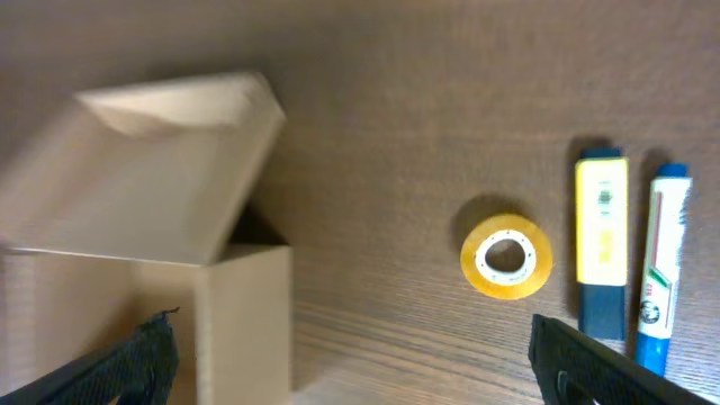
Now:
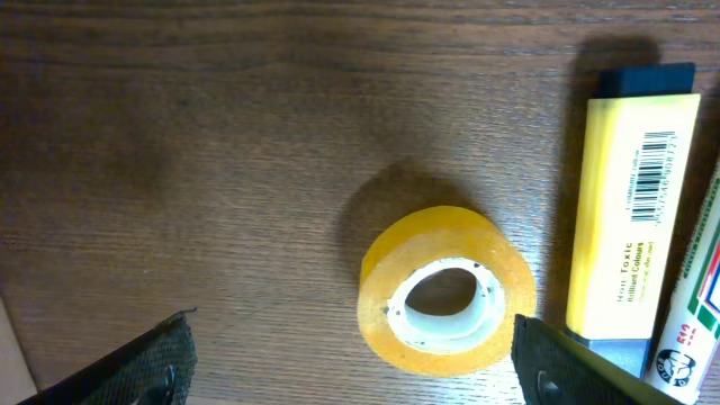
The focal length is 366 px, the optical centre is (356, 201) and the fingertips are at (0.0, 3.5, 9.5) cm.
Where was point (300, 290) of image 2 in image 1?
[431, 255]
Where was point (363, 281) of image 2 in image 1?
[463, 242]
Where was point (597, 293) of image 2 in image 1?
[588, 257]
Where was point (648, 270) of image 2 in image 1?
[612, 245]
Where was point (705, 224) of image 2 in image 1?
[650, 227]
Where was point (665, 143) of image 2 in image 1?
[608, 181]
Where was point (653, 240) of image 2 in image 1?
[613, 229]
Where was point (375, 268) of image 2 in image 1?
[468, 236]
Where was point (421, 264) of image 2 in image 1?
[491, 234]
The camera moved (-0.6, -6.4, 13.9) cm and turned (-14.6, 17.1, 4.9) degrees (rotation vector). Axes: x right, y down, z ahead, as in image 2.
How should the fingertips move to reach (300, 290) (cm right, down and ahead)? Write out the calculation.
Match in image 1: (431, 255)
Lens distortion: small
Corrected for the turn = (431, 255) rotated by (14.6, -17.1, -4.9) degrees = (320, 159)
Parallax in y = 159 - 290 = -131 px
Pixels from centre = 159 - 201 = -42 px
Depth = (focal length * move down - pixels from centre * move ahead) / parallax = (366 * (-6.4) - (-42) * 13.9) / (-131) = (-2342.4 - (-583.8)) / (-131) = -1758.6 / (-131) = 13.4 cm
Right of the camera = (x - centre x) * depth / focal length = (300 - 356) * 13.4 / 366 = -2.1 cm
Down from the camera = (y - centre y) * depth / focal length = (290 - 201) * 13.4 / 366 = 3.3 cm
Offset = (right, down, depth) - fingertips = (-2.1, 3.3, 13.4) - (0.0, 3.5, 9.5) = (-2.1, -0.2, 3.9) cm
Would closing now pinch that exact spot? no
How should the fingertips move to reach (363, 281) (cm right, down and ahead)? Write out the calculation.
Match in image 1: (463, 242)
Lens distortion: small
Corrected for the turn = (463, 242) rotated by (14.6, -17.1, -4.9) degrees = (350, 143)
Parallax in y = 143 - 281 = -138 px
Pixels from centre = 143 - 201 = -58 px
Depth = (focal length * move down - pixels from centre * move ahead) / parallax = (366 * (-6.4) - (-58) * 13.9) / (-138) = (-2342.4 - (-806.2)) / (-138) = -1536.2 / (-138) = 11.1 cm
Right of the camera = (x - centre x) * depth / focal length = (363 - 356) * 11.1 / 366 = 0.2 cm
Down from the camera = (y - centre y) * depth / focal length = (281 - 201) * 11.1 / 366 = 2.4 cm
Offset = (right, down, depth) - fingertips = (0.2, 2.4, 11.1) - (0.0, 3.5, 9.5) = (0.2, -1.1, 1.6) cm
Would closing now pinch that exact spot? no
